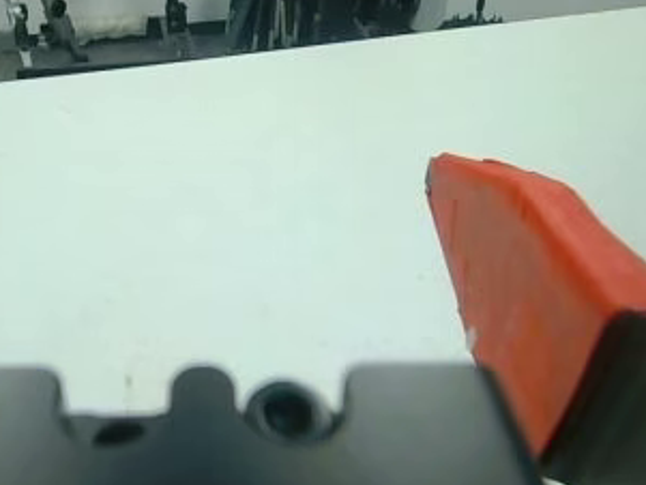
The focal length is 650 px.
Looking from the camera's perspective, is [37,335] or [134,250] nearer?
[37,335]

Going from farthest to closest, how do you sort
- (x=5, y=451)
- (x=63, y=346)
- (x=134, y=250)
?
(x=134, y=250), (x=63, y=346), (x=5, y=451)

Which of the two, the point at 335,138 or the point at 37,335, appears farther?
the point at 335,138

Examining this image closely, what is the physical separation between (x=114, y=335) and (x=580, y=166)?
13.41 inches

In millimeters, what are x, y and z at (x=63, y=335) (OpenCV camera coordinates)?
(-116, 42, 276)

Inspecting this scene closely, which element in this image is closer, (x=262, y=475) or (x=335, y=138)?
(x=262, y=475)

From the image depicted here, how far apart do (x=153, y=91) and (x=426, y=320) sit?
372mm

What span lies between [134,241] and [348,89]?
1.058ft

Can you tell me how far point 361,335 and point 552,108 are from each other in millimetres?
363

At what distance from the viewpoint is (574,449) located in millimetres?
92

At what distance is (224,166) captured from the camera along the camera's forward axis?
443 mm

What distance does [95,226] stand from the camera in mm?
359

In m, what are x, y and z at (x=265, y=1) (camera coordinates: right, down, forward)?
(-0.252, -1.066, 2.827)

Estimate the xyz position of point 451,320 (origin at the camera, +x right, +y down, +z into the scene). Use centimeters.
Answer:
(5.8, 3.6, 31.6)

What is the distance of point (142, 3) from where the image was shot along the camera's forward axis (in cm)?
308.7

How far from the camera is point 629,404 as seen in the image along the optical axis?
0.08 metres

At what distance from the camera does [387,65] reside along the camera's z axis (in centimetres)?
67.4

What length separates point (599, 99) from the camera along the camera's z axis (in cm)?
60.2

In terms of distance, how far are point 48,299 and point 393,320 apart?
16.5 cm

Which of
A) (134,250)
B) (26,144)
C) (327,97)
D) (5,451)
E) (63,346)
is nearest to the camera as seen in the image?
(5,451)

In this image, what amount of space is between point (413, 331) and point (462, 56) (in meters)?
0.48

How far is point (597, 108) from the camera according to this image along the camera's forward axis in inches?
22.97

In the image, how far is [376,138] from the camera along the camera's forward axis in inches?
19.74
